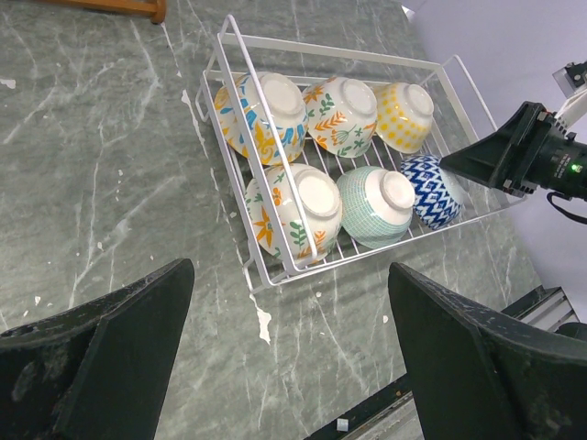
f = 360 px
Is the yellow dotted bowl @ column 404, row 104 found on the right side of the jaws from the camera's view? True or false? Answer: True
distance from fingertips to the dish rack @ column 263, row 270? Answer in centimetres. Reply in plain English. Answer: Roughly 21.1 centimeters.
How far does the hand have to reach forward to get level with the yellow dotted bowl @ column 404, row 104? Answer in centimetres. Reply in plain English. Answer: Estimated 38.3 centimeters.
